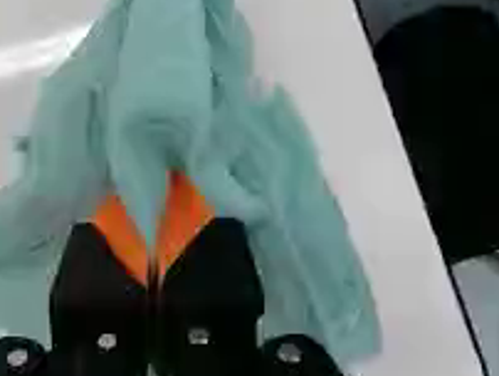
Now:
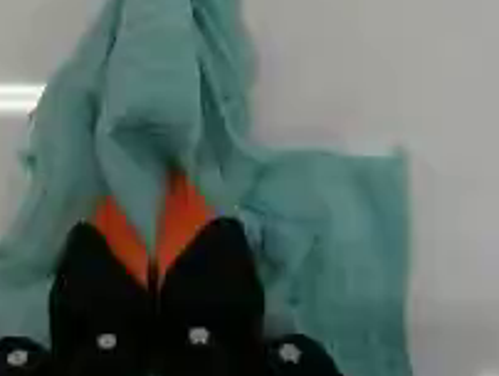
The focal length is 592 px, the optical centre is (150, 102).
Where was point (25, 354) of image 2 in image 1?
on the gripper
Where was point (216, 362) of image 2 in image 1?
on the gripper
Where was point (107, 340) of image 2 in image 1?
on the gripper
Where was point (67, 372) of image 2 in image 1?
on the gripper
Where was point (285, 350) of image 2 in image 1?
on the gripper
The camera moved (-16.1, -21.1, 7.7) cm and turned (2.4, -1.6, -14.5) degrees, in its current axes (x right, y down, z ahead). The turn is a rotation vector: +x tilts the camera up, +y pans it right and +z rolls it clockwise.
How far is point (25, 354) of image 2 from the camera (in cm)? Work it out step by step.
Match in image 1: it moves with the camera, so can't triangulate
Depth by eye: about 12.7 cm
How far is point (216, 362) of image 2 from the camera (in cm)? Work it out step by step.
Match in image 1: it moves with the camera, so can't triangulate
Depth by eye: about 12.2 cm
